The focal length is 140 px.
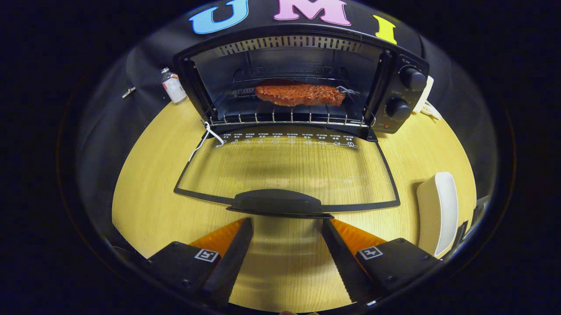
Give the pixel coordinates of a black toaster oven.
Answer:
(403, 87)

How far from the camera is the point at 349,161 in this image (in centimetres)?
18.4

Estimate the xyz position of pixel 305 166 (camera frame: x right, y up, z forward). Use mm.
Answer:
(27, -5, 186)

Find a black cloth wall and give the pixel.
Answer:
(144, 83)

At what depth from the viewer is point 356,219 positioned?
0.466 feet

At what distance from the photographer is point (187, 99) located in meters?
0.365

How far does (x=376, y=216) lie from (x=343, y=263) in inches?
3.94

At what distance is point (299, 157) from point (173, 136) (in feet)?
1.004

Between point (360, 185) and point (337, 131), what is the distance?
0.329 ft

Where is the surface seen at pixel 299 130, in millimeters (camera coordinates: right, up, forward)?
(23, 59, 219)

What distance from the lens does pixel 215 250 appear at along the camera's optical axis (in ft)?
0.250

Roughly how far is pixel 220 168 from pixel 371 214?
0.219 meters

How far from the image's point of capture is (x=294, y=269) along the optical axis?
0.118 m

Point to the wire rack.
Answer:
[289, 117]

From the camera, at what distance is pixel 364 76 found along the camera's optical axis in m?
0.149

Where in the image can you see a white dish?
(438,210)

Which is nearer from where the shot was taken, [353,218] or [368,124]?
[353,218]

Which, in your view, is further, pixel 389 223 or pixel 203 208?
pixel 203 208

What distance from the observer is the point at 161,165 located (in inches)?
8.74

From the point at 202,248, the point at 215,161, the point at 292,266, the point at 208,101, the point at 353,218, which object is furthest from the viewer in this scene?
the point at 215,161

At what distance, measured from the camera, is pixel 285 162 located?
0.192m

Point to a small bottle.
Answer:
(173, 85)
